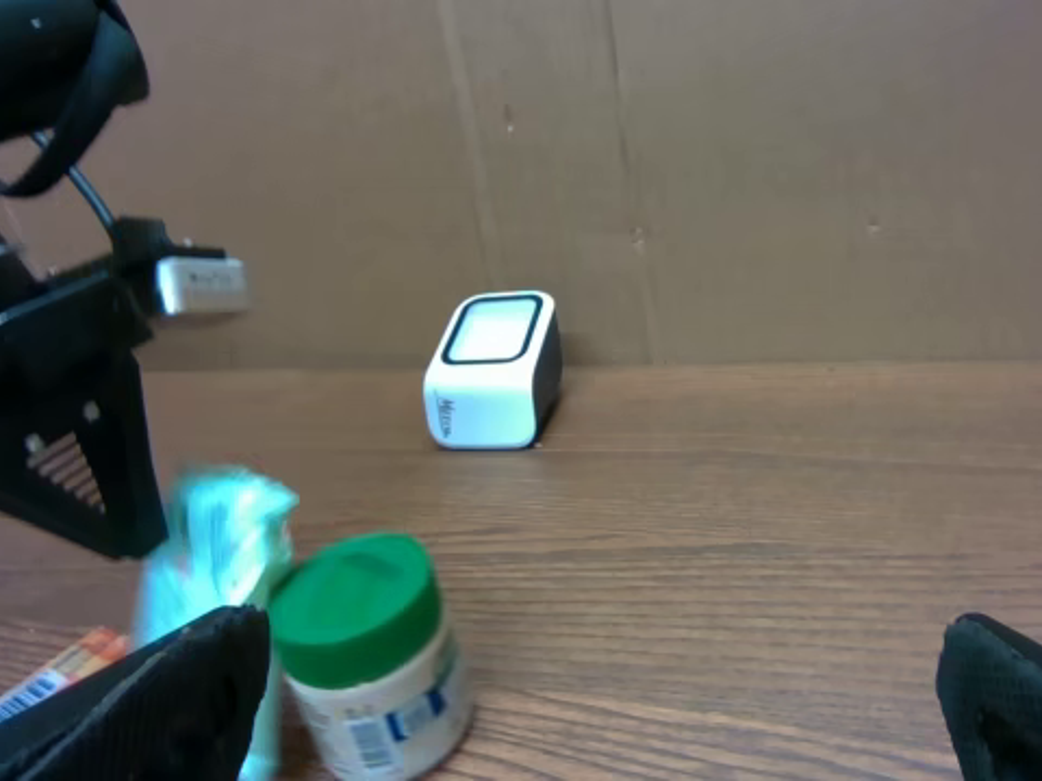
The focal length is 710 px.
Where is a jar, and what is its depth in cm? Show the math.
Location: (359, 621)
Endpoints: (289, 686), (453, 636)
Size in the image = √((453 - 289)² + (686 - 636)²) = 171 px
Real size ≈ 6.4 cm
Depth = focal length × real size / size in the image = 710 × 6.4 / 171 = 26.6 cm
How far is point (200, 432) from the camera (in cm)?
65.4
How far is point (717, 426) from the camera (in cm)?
52.9
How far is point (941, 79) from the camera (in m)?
0.494
